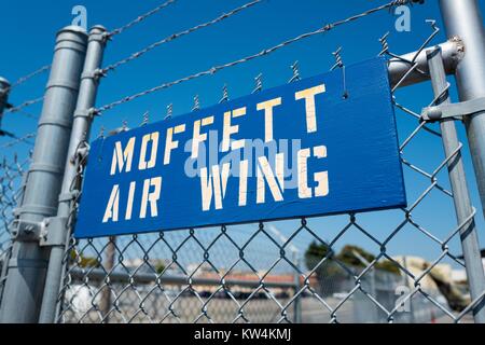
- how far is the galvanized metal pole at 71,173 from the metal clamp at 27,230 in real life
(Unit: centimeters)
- That's roughly 19.7 cm.
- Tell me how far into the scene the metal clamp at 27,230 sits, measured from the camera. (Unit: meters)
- Somewhere near 1.269 m.
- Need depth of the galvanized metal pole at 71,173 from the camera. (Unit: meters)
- About 1.327 m.
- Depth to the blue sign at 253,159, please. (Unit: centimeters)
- Around 97.1 cm.
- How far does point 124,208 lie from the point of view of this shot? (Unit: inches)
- I'd estimate 45.1 in.
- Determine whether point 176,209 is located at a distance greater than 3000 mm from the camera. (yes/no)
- no
